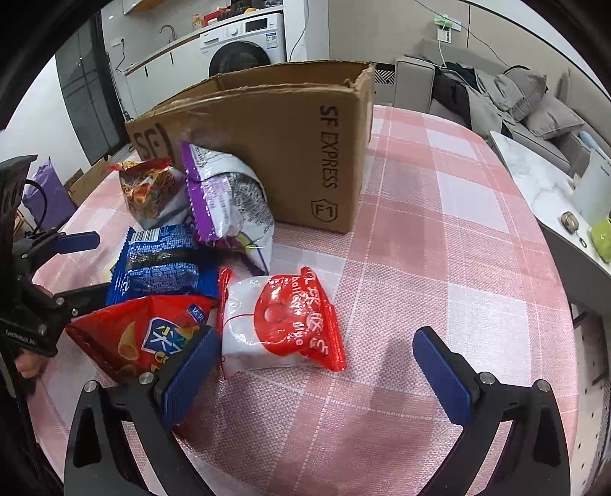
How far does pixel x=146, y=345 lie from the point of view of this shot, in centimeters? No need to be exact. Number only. 9
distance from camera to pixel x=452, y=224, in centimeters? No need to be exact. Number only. 20
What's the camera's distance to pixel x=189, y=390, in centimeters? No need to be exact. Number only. 7
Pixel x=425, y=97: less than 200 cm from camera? yes
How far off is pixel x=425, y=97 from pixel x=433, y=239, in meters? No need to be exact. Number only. 1.51
